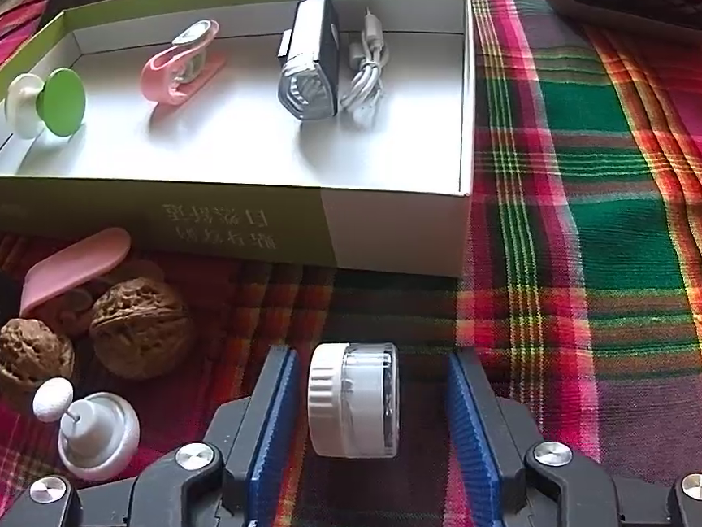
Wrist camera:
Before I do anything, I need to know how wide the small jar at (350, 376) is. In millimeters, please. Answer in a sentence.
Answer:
In reality, the small jar at (350, 376) is 19 mm wide.
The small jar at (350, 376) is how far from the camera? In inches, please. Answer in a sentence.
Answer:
Measured from the camera, the small jar at (350, 376) is 4.1 in away.
